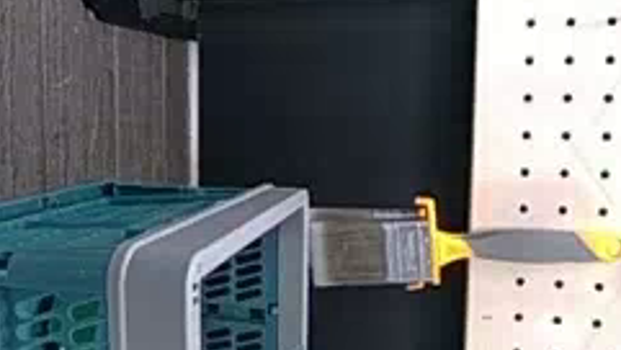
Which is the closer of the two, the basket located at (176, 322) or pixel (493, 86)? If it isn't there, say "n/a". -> the basket located at (176, 322)
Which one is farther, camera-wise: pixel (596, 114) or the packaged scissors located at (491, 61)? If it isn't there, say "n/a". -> n/a
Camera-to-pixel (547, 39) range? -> approx. 44.0 cm
